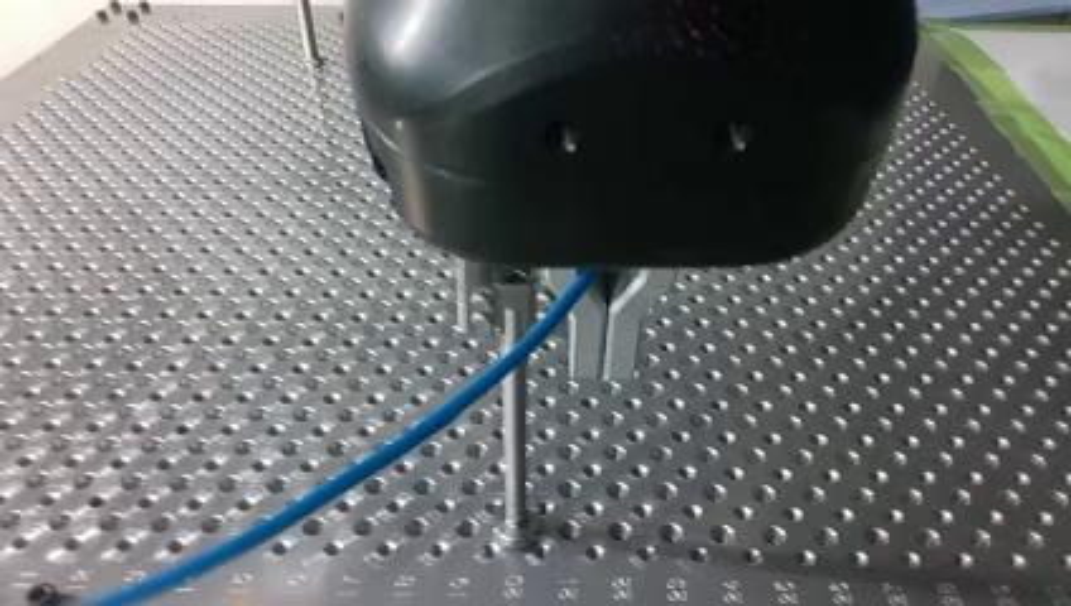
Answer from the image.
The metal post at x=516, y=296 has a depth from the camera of 22.4 centimeters.
